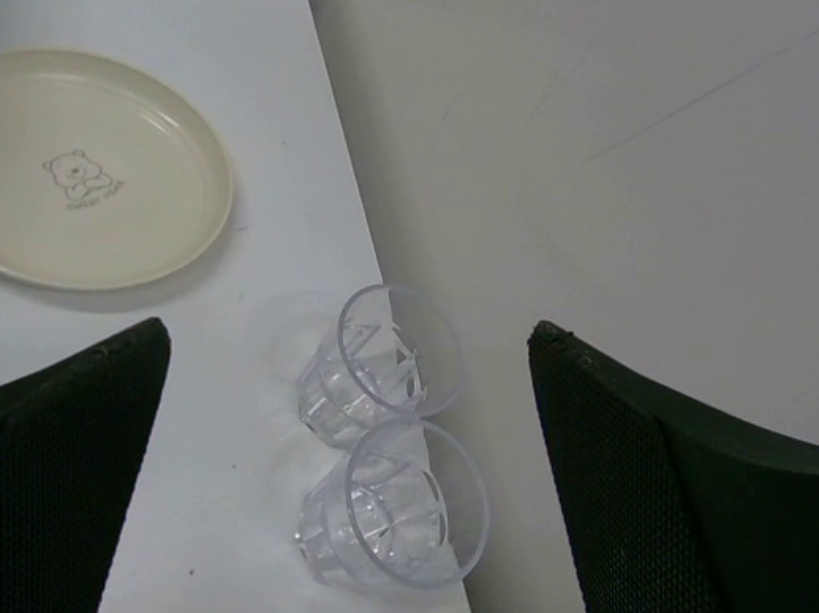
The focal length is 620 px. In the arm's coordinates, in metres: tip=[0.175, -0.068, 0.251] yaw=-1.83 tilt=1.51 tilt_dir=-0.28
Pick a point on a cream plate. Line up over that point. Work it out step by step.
Cream plate: at (65, 171)
Going straight down, the gripper lands at: (159, 535)
Error right in the picture ≈ -0.109 m
Error up in the picture ≈ 0.217 m
Picture right, in the arm's axes = (cos(yaw), sin(yaw)) = (cos(-1.83), sin(-1.83)) = (-0.256, -0.967)
Picture up, in the arm's axes = (-sin(yaw), cos(yaw)) = (0.967, -0.256)
Move = error right · picture right + error up · picture up = -0.109 · (-0.256, -0.967) + 0.217 · (0.967, -0.256) = (0.238, 0.050) m
Goal = tip + move = (0.175, -0.068) + (0.238, 0.050) = (0.413, -0.018) m
Distance to move = √(0.238² + 0.050²) = 0.243 m
Lined up already (within 0.02 m)? 0.243 ≥ 0.02, so no
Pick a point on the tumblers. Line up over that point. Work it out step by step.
Tumblers: at (381, 361)
Going straight down, the gripper lands at: (159, 535)
Error right in the picture ≈ 0.132 m
Error up in the picture ≈ 0.132 m
Picture right, in the arm's axes = (cos(yaw), sin(yaw)) = (cos(-1.83), sin(-1.83)) = (-0.256, -0.967)
Picture up, in the arm's axes = (-sin(yaw), cos(yaw)) = (0.967, -0.256)
Move = error right · picture right + error up · picture up = 0.132 · (-0.256, -0.967) + 0.132 · (0.967, -0.256) = (0.094, -0.161) m
Goal = tip + move = (0.175, -0.068) + (0.094, -0.161) = (0.269, -0.229) m
Distance to move = √(0.094² + (-0.161)²) = 0.186 m
Lined up already (within 0.02 m)? 0.186 ≥ 0.02, so no
